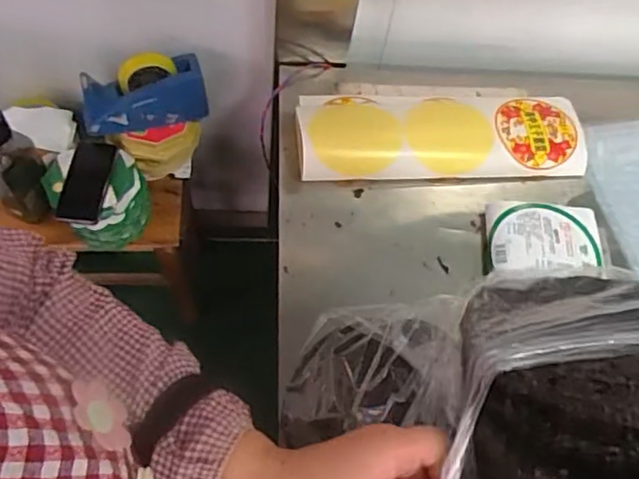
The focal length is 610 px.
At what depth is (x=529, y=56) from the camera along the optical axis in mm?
1064

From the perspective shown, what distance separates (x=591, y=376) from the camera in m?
0.347

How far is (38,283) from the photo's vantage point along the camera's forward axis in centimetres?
40.3

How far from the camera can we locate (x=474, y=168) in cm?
93.9

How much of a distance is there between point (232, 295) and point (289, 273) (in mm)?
741

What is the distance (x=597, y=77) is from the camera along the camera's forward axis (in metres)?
1.118

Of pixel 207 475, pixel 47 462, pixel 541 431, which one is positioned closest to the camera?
pixel 47 462

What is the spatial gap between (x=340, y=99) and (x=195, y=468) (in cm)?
70.8

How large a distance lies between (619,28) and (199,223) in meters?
1.017

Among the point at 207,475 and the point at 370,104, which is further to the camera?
the point at 370,104

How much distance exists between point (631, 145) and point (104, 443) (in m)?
0.976

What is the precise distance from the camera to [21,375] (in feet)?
0.942

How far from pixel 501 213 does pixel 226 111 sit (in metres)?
0.583

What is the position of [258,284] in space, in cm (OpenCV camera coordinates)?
(-15.6, 11.6, 157.1)

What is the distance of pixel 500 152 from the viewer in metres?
0.945

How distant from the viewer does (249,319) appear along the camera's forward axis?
5.140 feet

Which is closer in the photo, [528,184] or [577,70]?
[528,184]

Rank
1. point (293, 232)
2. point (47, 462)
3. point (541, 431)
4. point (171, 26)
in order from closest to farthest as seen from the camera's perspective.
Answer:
point (47, 462)
point (541, 431)
point (293, 232)
point (171, 26)

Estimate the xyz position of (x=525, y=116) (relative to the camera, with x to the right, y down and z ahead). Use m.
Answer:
(0.327, -0.196, 0.965)

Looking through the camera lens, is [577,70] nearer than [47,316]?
No

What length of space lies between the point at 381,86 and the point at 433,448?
2.362ft

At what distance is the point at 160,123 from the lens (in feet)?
3.468

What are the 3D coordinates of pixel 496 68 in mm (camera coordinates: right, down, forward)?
(318, -307, 1090)
